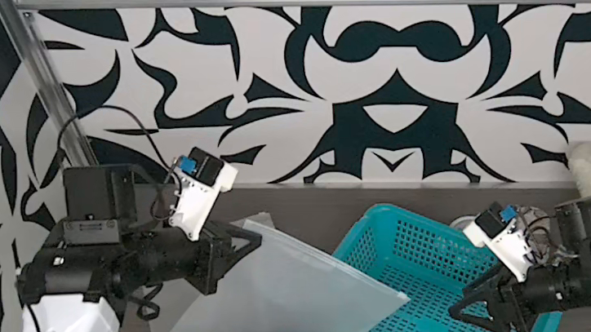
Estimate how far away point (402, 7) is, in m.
0.979
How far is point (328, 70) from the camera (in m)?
1.066
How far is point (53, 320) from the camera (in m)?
0.492
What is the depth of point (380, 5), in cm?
97.5
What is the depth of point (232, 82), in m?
1.075
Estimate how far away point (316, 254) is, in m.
0.776
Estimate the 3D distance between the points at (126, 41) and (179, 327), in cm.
50.6
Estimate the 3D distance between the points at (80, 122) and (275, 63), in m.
0.388
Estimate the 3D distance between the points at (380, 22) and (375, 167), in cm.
30.6
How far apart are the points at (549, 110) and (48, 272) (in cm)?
91.2
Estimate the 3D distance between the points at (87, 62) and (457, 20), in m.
0.621
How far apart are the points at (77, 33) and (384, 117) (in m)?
0.532
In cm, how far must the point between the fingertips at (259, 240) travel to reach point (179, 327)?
18.2
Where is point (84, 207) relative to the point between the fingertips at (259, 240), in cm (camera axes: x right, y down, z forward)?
-13.3, -2.7, -17.1
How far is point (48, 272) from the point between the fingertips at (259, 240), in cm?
26.3
